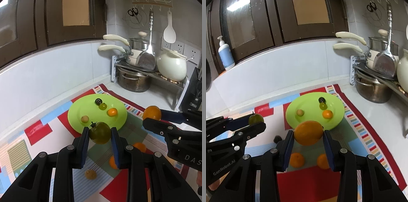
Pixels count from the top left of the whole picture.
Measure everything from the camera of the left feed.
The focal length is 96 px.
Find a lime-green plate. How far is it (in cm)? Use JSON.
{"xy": [76, 112], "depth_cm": 36.3}
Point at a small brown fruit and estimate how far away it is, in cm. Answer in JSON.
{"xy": [90, 174], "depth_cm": 18.5}
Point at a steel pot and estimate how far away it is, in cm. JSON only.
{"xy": [135, 82], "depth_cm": 44.4}
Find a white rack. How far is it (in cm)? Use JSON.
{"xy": [114, 68], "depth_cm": 50.0}
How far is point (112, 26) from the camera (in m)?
0.41
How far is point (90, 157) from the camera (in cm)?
24.1
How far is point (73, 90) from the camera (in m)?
0.42
